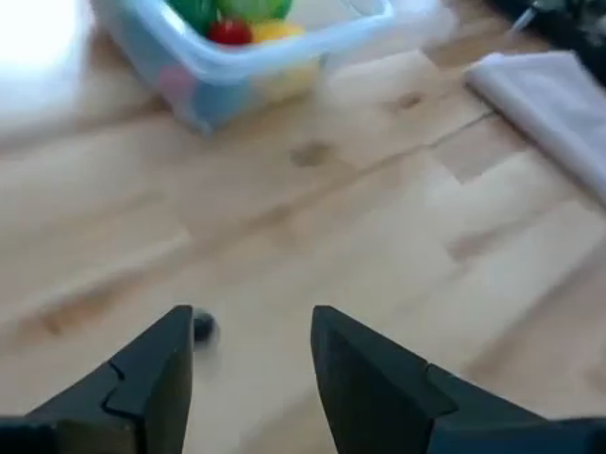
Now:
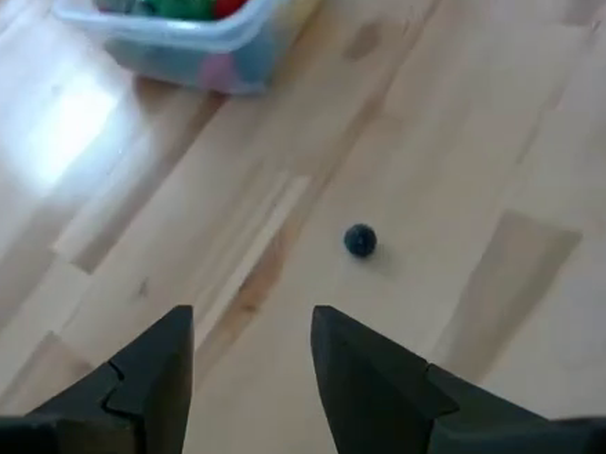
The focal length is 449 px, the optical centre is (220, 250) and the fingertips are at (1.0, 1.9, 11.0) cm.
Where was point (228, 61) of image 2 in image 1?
[192, 84]
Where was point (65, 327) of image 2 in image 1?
out of view
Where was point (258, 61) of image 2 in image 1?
[219, 105]
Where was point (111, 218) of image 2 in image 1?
out of view
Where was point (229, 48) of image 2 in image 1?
[200, 75]
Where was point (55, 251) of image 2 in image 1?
out of view
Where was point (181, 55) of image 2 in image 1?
[153, 44]
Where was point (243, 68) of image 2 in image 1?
[201, 100]
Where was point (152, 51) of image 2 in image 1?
[130, 17]
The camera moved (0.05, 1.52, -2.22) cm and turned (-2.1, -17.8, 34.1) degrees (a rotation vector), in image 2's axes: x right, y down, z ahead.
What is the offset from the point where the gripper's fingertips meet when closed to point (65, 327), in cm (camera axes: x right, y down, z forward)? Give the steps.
Match in image 1: out of view, so can't triangulate
Estimated depth ≈ 26.1 cm
Right of the camera = (x - centre x) × depth / focal length = (65 - 220) × 26.1 / 449 = -9.0 cm
Down from the camera = (y - centre y) × depth / focal length = (327 - 250) × 26.1 / 449 = 4.5 cm
From the fingertips = (right, down, depth) - fingertips = (-9.0, 4.5, 26.1) - (1.0, 1.9, 11.0) = (-10.0, 2.6, 15.1) cm
Between the fingers? no
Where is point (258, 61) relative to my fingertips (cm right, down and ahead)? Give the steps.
Match in image 1: (219, 105)
Lens distortion: small
Corrected for the turn = (219, 105) rotated by (2.1, 17.8, -34.1) degrees = (264, 70)
Disparity in y = 70 - 61 = 9 px, too small to triangulate
Estimated depth ≈ 28.0 cm
Right of the camera = (x - centre x) × depth / focal length = (258 - 220) × 28.0 / 449 = 2.4 cm
Down from the camera = (y - centre y) × depth / focal length = (61 - 250) × 28.0 / 449 = -11.8 cm
From the fingertips = (right, down, depth) - fingertips = (2.4, -11.8, 28.0) - (1.0, 1.9, 11.0) = (1.4, -13.7, 17.0) cm
Between the fingers? no
